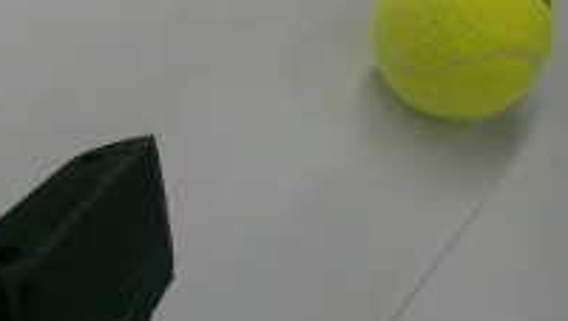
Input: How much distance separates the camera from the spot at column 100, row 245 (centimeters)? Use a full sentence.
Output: From the viewpoint of this photo, the spot at column 100, row 245 is 8.4 cm away.
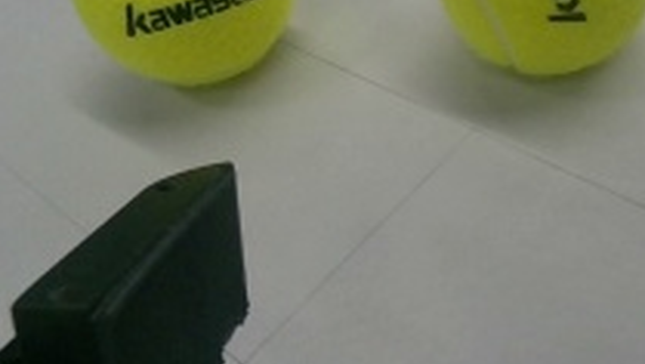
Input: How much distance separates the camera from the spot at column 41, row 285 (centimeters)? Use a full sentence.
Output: From the viewpoint of this photo, the spot at column 41, row 285 is 7.3 cm away.
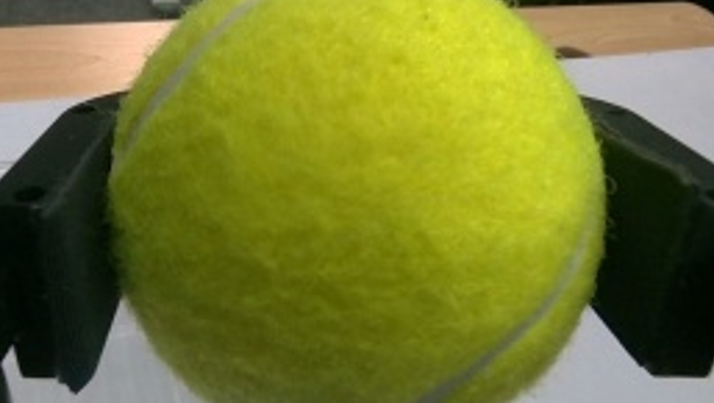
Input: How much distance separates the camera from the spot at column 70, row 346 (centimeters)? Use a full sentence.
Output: From the viewpoint of this photo, the spot at column 70, row 346 is 7.9 cm away.
